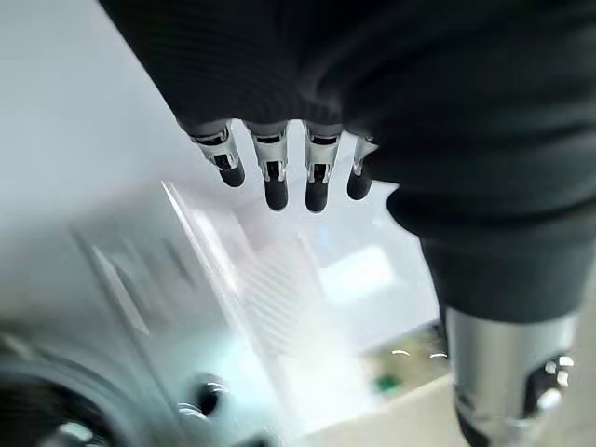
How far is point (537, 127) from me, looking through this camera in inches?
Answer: 2 inches
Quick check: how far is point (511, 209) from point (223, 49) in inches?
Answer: 3 inches
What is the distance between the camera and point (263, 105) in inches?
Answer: 4 inches
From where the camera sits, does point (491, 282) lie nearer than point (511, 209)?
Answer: no
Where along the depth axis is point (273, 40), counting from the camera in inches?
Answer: 3 inches
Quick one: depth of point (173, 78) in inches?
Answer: 4 inches
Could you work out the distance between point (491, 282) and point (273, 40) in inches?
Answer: 3 inches
